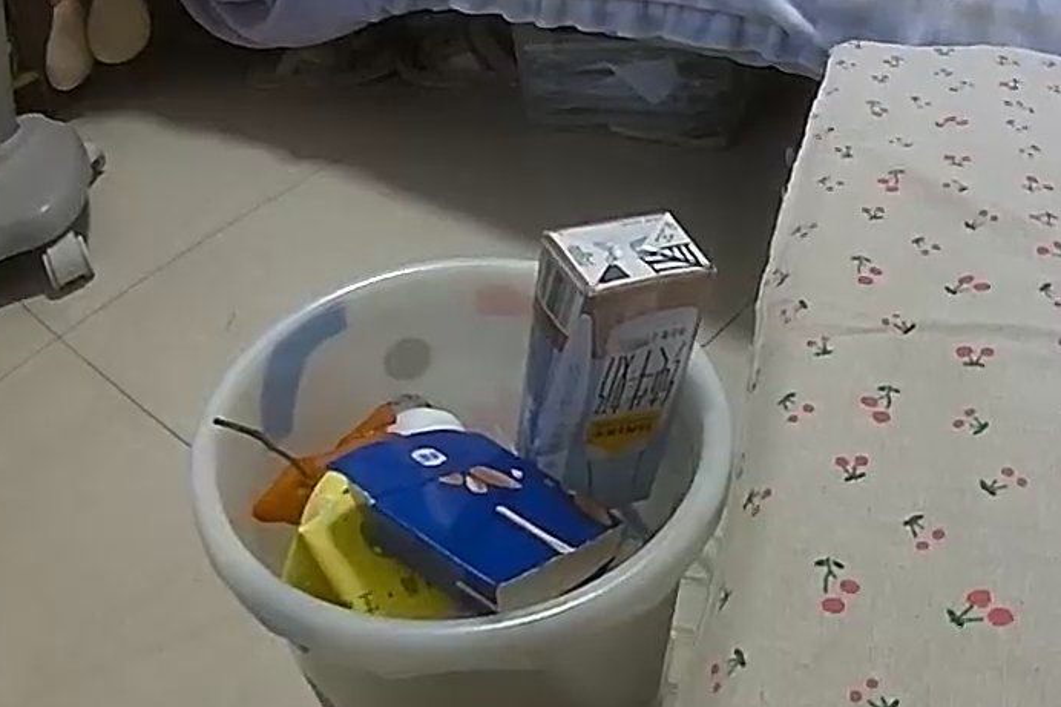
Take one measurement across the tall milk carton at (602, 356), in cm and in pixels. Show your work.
True size ~ 5.5 cm
Endpoints: (529, 345), (686, 369)
Apparent size = sqrt((686 - 529)**2 + (369 - 345)**2) = 159 px
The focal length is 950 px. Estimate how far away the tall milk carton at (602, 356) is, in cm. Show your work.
Distance from the camera = focal length * true size / apparent size = 950 * 5.5 / 159 = 32.9 cm
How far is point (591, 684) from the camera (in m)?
0.31
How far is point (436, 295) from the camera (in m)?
0.38
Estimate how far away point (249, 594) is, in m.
0.26
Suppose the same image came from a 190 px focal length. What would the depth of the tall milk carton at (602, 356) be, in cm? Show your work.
Distance from the camera = focal length * true size / apparent size = 190 * 5.5 / 159 = 6.6 cm
